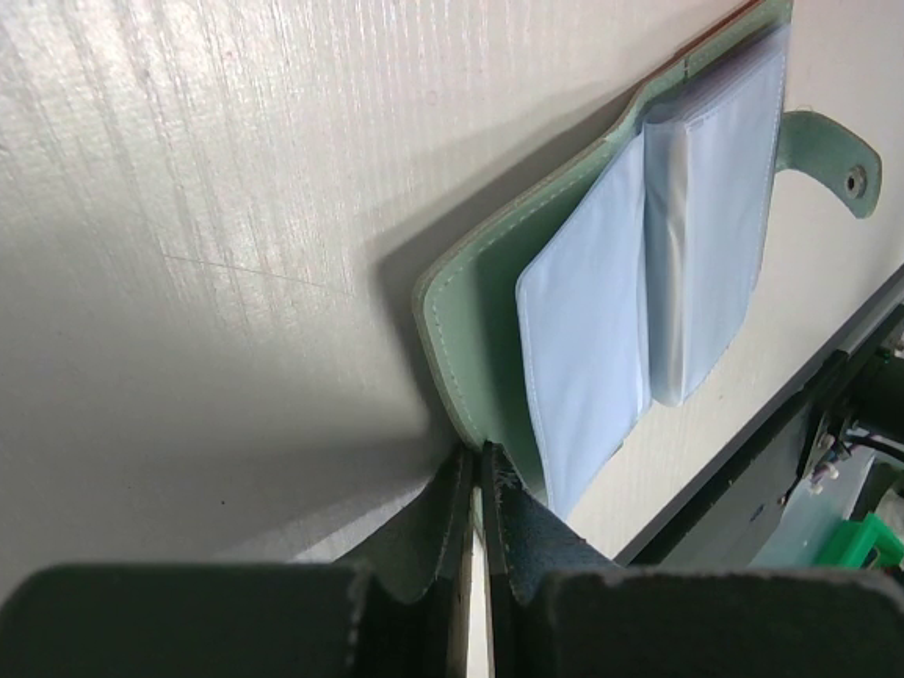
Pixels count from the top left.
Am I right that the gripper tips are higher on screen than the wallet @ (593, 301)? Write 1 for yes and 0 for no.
0
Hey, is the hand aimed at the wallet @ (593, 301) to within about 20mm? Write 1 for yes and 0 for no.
0
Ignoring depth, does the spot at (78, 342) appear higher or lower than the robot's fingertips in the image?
higher
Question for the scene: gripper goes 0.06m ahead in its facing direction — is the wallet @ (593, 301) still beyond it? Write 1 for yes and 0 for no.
0
